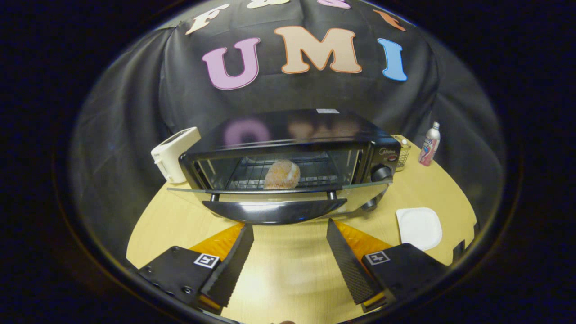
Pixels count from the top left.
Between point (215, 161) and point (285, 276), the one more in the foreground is point (285, 276).
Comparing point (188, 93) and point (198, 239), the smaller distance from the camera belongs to point (198, 239).
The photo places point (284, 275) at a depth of 17.8 cm.
